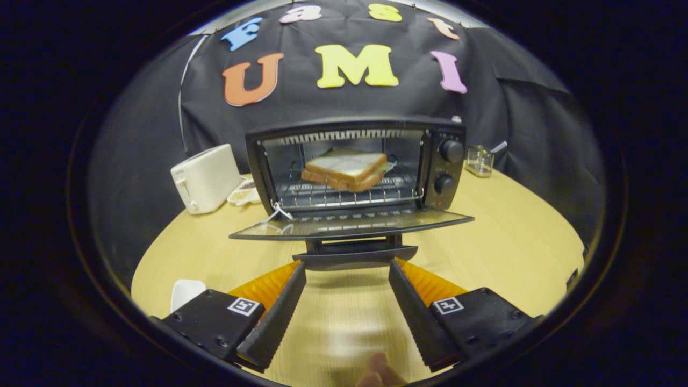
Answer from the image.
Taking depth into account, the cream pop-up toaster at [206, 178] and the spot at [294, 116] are 0.459 m apart.
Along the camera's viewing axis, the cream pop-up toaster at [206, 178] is 0.321 m out.
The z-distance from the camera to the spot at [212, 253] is 0.223 m.
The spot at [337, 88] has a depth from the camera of 0.574 m.
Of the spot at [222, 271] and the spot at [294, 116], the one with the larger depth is the spot at [294, 116].
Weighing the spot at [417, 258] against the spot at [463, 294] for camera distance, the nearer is the spot at [463, 294].
